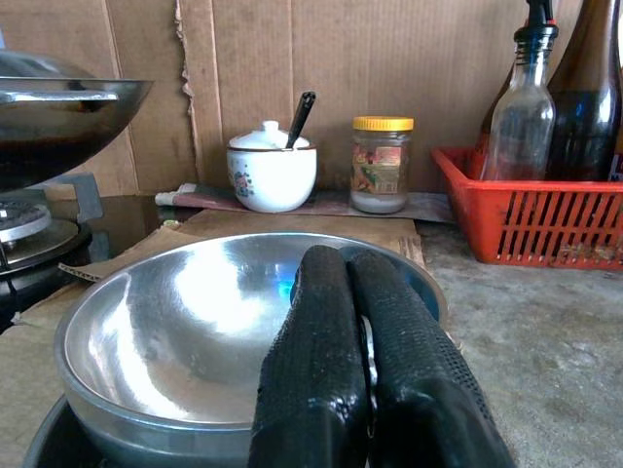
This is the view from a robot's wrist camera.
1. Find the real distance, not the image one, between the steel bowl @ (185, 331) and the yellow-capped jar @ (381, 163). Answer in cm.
33.8 centimeters
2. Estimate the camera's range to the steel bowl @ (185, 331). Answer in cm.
19.9 centimeters
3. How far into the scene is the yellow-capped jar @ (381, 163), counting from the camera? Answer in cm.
47.4 centimeters
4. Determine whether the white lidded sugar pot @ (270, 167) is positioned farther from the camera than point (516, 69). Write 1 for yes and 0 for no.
1
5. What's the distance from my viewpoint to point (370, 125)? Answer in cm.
46.8 centimeters
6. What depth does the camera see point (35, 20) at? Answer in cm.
56.8 centimeters
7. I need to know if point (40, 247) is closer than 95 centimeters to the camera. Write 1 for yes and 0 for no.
1
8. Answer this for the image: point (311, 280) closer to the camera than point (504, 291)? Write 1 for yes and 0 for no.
1
